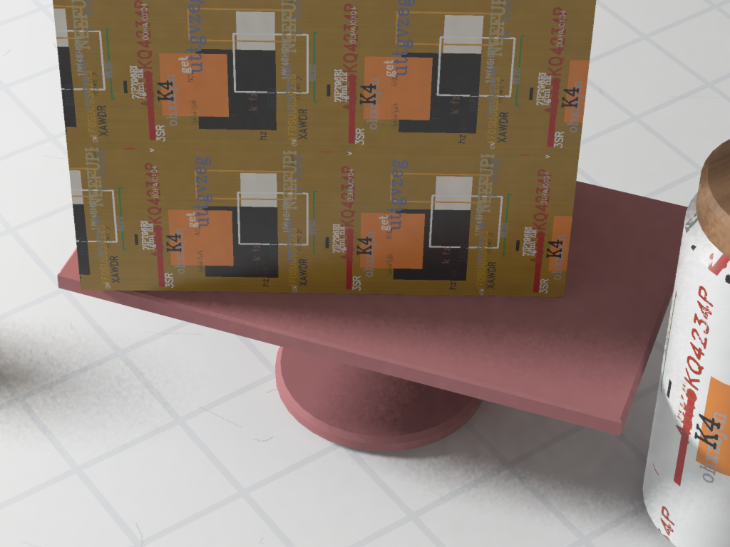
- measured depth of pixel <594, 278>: 747 millimetres.
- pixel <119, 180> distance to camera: 703 millimetres.
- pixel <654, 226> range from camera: 768 millimetres.
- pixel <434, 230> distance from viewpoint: 717 millimetres.
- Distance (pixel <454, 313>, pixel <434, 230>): 33 millimetres.
